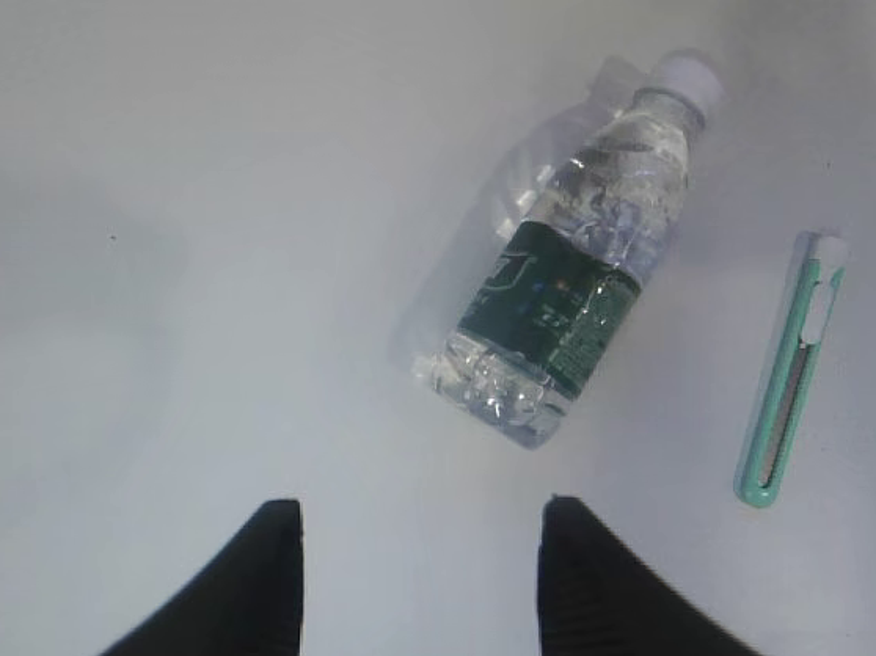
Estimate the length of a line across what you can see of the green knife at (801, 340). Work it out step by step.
True size ≈ 12.8 cm
Endpoints: (752, 504), (832, 238)
Size in the image = sqrt((832 - 752)^2 + (504 - 238)^2) = 278 px
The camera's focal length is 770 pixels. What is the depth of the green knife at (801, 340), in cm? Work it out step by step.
Distance = focal length * true size / size in the image = 770 * 12.8 / 278 = 35.5 cm
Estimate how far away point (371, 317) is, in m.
0.37
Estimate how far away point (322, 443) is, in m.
0.37
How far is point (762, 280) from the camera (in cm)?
36.7
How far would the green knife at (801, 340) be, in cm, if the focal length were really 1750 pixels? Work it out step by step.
Distance = focal length * true size / size in the image = 1750 * 12.8 / 278 = 80.6 cm
